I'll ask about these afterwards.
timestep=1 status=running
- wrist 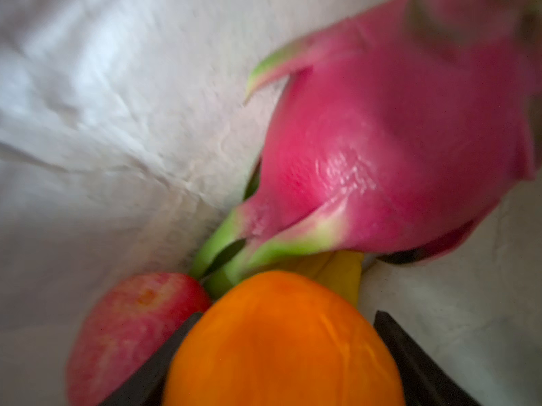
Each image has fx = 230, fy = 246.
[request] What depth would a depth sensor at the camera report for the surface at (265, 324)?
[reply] ~6.6 cm
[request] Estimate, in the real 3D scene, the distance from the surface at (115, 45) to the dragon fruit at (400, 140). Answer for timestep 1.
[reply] ~7.9 cm
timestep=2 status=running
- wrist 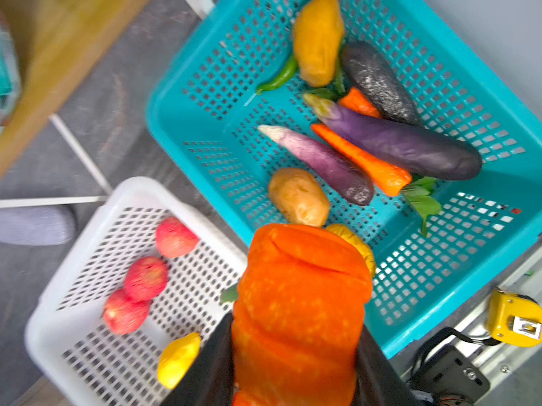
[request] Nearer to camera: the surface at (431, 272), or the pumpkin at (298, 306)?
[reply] the pumpkin at (298, 306)
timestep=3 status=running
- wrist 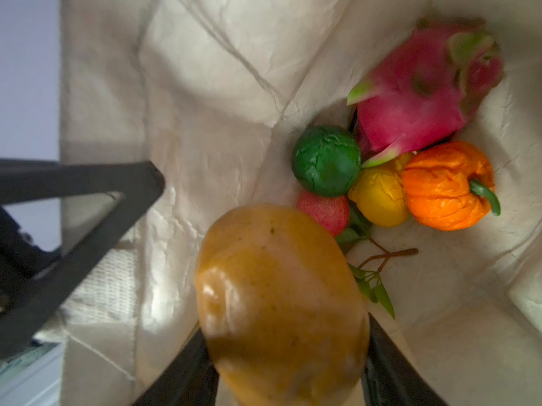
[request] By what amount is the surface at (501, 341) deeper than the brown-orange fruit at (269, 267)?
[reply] ~7.9 cm
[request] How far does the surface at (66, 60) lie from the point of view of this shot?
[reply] ~8.6 cm
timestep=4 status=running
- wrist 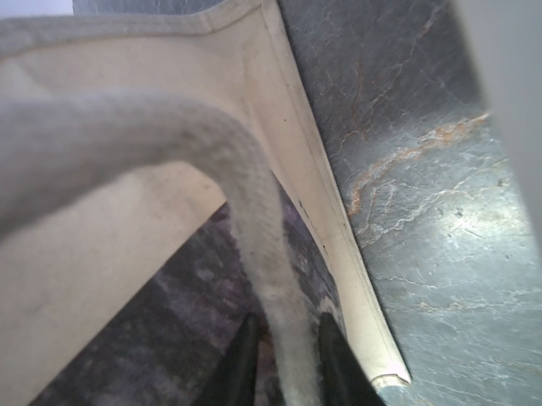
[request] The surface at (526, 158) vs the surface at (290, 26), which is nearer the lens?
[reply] the surface at (526, 158)
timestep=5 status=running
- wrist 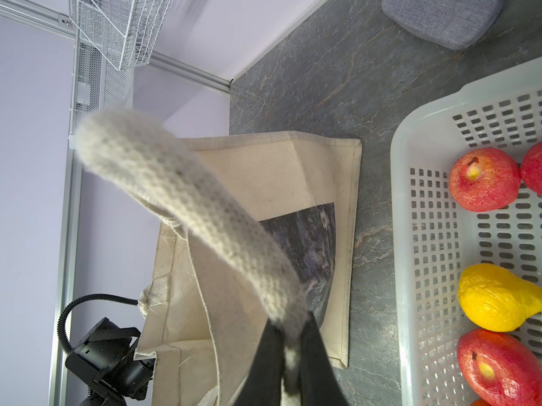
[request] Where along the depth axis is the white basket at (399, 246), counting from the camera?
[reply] ~21.2 cm
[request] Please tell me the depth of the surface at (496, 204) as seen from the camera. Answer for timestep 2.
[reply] ~21.9 cm
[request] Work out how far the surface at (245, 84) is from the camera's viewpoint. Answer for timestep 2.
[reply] ~30.4 cm
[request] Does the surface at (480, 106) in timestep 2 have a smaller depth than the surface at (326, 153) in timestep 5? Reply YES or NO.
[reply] YES
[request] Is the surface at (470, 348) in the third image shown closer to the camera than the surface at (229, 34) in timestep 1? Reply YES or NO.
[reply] NO
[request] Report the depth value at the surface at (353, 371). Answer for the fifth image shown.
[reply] ~37.0 cm
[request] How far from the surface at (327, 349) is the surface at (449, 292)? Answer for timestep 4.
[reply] ~13.5 cm
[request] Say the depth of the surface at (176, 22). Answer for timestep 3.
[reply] ~9.1 cm
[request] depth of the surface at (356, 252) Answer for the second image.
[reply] ~9.7 cm
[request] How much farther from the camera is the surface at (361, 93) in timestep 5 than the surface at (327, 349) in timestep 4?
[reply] 29.0 cm
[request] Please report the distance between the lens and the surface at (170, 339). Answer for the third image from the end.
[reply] ~15.6 cm
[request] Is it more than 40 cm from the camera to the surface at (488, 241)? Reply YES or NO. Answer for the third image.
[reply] NO
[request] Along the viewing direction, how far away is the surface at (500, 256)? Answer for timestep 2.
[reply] ~19.0 cm
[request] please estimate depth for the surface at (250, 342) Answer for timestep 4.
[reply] ~8.0 cm
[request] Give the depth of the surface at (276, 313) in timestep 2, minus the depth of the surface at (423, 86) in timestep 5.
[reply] -21.0 cm
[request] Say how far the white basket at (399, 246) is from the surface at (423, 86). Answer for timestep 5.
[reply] ~21.9 cm
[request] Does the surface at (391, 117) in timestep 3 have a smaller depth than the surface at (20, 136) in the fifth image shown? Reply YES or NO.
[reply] YES
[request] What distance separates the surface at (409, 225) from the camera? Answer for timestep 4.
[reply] ~15.3 cm
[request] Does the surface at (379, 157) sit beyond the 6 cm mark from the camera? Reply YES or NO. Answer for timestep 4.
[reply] YES
